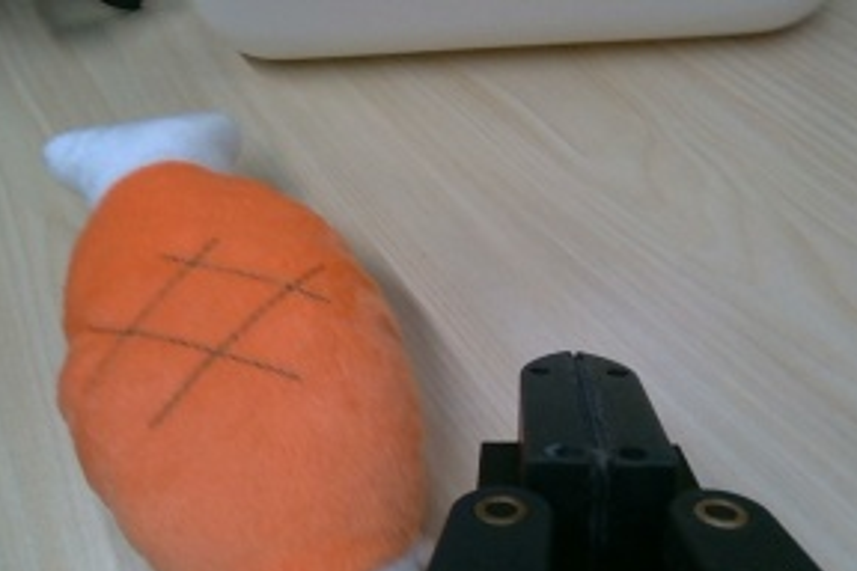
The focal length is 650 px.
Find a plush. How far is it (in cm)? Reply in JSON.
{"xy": [239, 388], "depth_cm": 13.2}
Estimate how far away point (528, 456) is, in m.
0.08
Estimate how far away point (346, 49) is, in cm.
24.4
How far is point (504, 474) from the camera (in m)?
0.09
